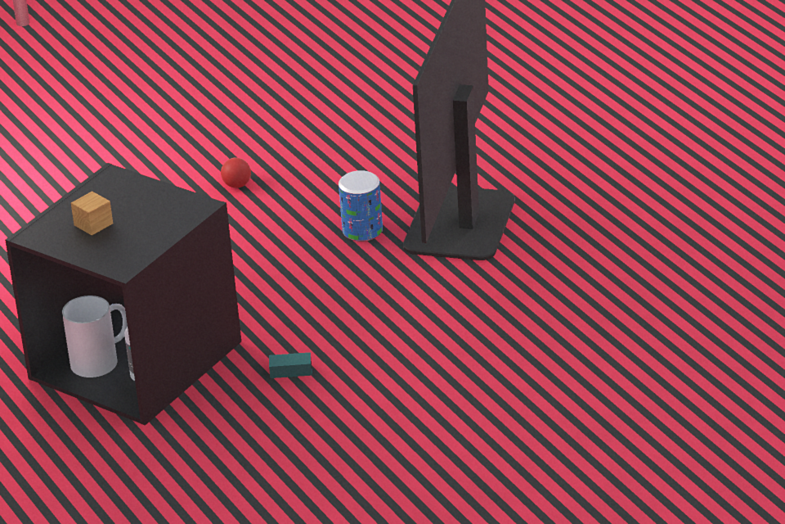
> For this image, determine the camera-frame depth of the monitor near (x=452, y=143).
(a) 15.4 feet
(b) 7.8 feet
(a) 15.4 feet
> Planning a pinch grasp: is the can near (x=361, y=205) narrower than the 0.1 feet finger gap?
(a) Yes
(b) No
(b) No
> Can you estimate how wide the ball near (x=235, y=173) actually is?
0.2 feet
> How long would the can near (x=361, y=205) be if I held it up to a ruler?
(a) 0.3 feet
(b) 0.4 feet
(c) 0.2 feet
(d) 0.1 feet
(b) 0.4 feet
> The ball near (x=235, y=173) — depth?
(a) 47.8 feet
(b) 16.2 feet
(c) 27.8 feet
(b) 16.2 feet
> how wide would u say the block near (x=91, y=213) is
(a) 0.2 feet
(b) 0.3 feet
(a) 0.2 feet
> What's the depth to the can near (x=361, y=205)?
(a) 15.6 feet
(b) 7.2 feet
(a) 15.6 feet
